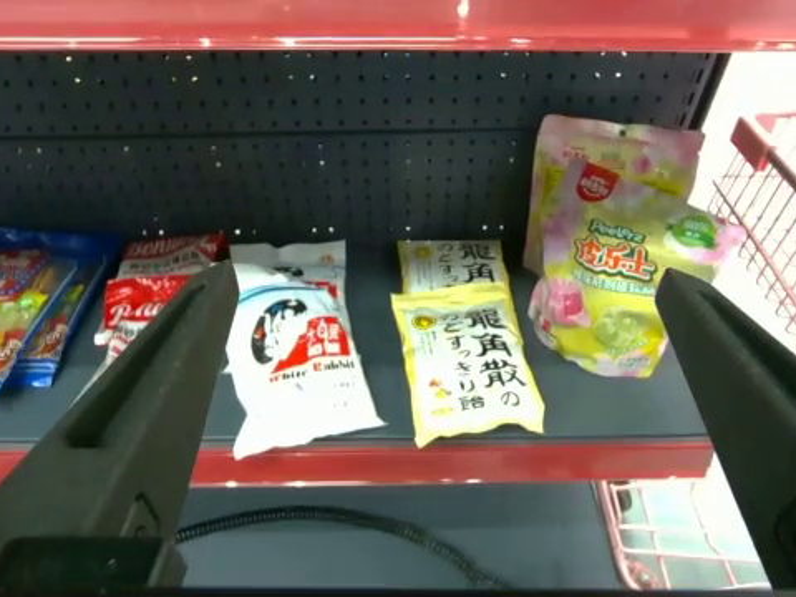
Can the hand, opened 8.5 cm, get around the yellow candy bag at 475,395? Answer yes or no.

no

